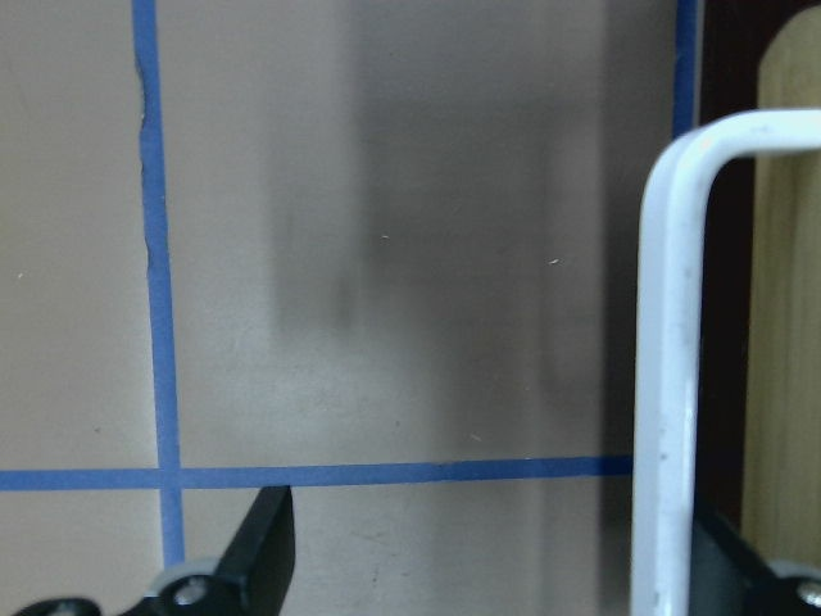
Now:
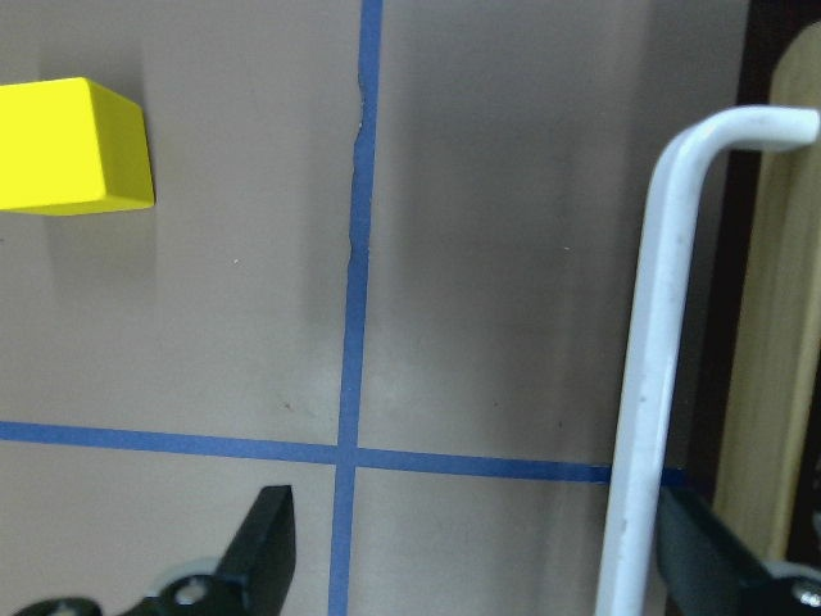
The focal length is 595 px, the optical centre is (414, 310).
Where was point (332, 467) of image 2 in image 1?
[154, 491]
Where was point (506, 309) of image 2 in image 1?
[327, 307]
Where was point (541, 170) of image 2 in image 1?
[350, 154]
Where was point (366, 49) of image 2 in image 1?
[141, 31]
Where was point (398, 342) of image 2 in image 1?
[212, 351]
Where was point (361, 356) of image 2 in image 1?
[173, 369]
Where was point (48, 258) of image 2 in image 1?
out of view
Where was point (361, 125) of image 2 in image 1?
[144, 115]
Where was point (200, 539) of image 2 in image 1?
[17, 582]
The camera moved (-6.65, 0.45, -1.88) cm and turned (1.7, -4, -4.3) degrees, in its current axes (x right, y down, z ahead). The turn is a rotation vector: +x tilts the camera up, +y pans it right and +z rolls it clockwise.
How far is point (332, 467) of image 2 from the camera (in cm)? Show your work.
Match in image 1: (154, 491)
Lens distortion: small
Without the rotation = (154, 491) rotated by (-1.7, 4, 4.3) degrees = (187, 487)
Parallax in x = 187 - 332 = -145 px
Pixels from centre = 187 - 414 = -227 px
Depth = (focal length * move right - pixels from centre * move ahead) / parallax = (595 * (-6.65) - (-227) * (-1.88)) / (-145) = (-3956.75 - 426.76) / (-145) = -4383.51 / (-145) = 30.2 cm
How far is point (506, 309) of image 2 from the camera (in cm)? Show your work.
Match in image 1: (327, 307)
Lens distortion: small
Without the rotation = (327, 307) rotated by (-1.7, 4, 4.3) degrees = (369, 320)
Parallax in x = 369 - 506 = -137 px
Pixels from centre = 369 - 414 = -45 px
Depth = (focal length * move right - pixels from centre * move ahead) / parallax = (595 * (-6.65) - (-45) * (-1.88)) / (-137) = (-3956.75 - 84.6) / (-137) = -4041.35 / (-137) = 29.5 cm
